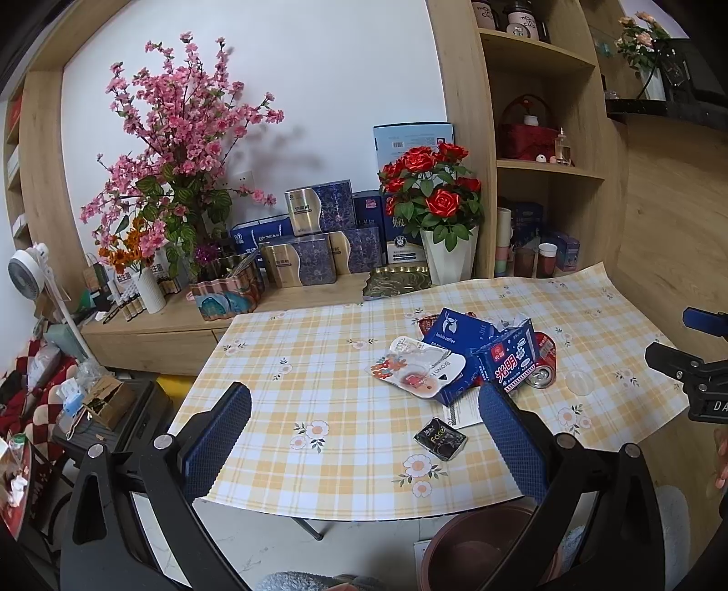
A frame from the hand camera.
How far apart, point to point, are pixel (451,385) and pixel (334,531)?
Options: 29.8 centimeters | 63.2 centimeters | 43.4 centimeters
63.2 centimeters
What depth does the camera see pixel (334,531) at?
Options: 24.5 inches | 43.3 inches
24.5 inches
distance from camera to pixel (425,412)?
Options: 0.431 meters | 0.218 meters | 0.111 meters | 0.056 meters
0.431 meters
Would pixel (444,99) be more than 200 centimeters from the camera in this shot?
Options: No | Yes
No
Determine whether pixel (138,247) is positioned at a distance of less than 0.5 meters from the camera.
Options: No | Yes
No
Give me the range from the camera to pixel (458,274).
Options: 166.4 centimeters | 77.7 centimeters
77.7 centimeters
